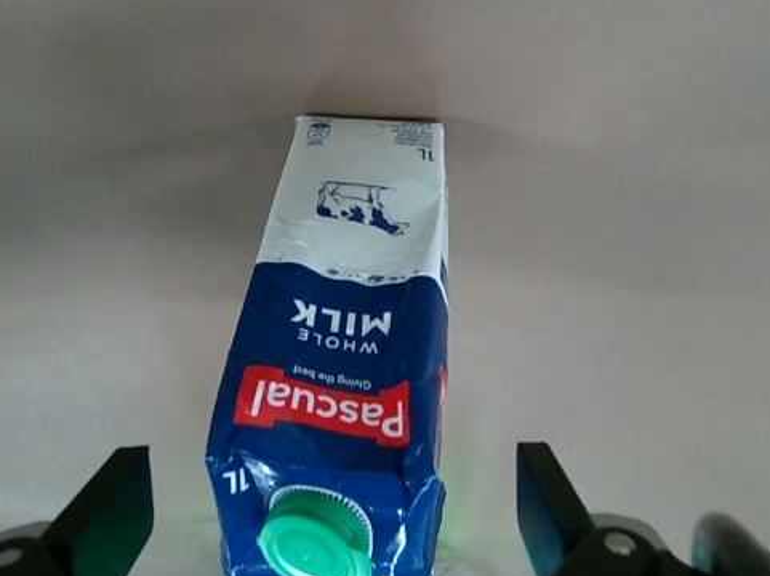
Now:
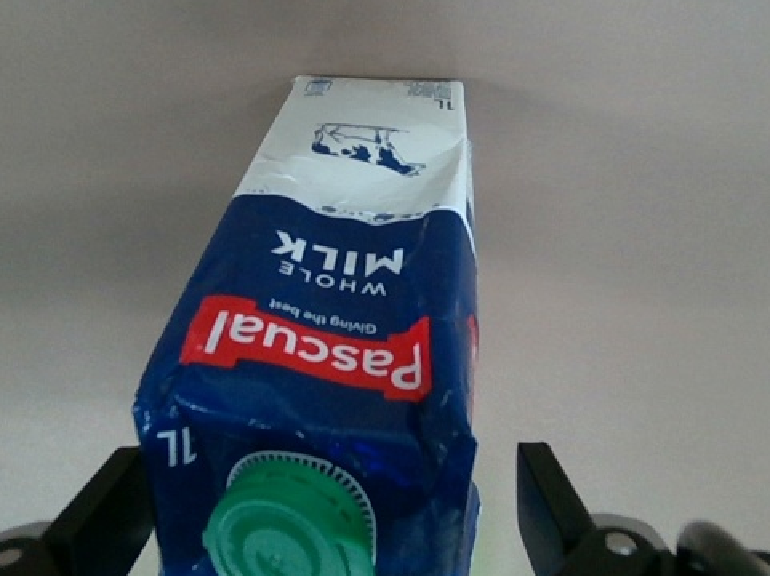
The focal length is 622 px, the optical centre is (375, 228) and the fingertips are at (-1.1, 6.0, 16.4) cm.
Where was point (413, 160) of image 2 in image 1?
[399, 219]
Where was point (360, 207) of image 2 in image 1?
[357, 268]
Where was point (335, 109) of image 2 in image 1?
[334, 163]
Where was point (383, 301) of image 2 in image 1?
[375, 359]
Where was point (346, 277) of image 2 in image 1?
[348, 338]
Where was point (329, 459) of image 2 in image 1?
[340, 492]
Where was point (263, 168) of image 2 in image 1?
[278, 233]
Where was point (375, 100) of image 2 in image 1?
[367, 150]
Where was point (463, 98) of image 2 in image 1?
[442, 144]
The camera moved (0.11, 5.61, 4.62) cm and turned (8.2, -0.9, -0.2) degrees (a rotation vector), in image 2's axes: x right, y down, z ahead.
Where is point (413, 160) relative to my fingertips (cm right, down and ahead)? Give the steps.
Same point in image 1: (399, 219)
Lens distortion: small
With the camera's turn undone = (399, 219) rotated by (-8.2, 0.9, 0.2) degrees = (409, 309)
Shift in y = 309 - 160 = 149 px
Pixels from centre = 309 - 228 = 81 px
Depth = (focal length * move down - pixels from centre * move ahead) / shift = (622 * 5.61 - 81 * 4.62) / 149 = (3489.42 - 374.22) / 149 = 3115.2 / 149 = 20.9 cm
Right of the camera = (x - centre x) * depth / focal length = (413 - 375) * 20.9 / 622 = 1.3 cm
Down from the camera = (y - centre y) * depth / focal length = (160 - 228) * 20.9 / 622 = -2.3 cm
From the fingertips = (right, down, depth) - fingertips = (1.3, -2.3, 20.9) - (-1.1, 6.0, 16.4) = (2.4, -8.3, 4.5) cm
Is that point where the fingertips would close? no
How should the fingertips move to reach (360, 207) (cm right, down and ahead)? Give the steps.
Same point in image 1: (357, 268)
Lens distortion: small
With the camera's turn undone = (357, 268) rotated by (-8.2, 0.9, 0.2) degrees = (366, 359)
Shift in y = 359 - 207 = 152 px
Pixels from centre = 359 - 228 = 131 px
Depth = (focal length * move down - pixels from centre * move ahead) / shift = (622 * 5.61 - 131 * 4.62) / 152 = (3489.42 - 605.22) / 152 = 2884.2 / 152 = 19.0 cm
Right of the camera = (x - centre x) * depth / focal length = (360 - 375) * 19.0 / 622 = -0.5 cm
Down from the camera = (y - centre y) * depth / focal length = (207 - 228) * 19.0 / 622 = -0.6 cm
From the fingertips = (right, down, depth) - fingertips = (-0.5, -0.6, 19.0) - (-1.1, 6.0, 16.4) = (0.6, -6.6, 2.6) cm
Is that point where the fingertips would close? no
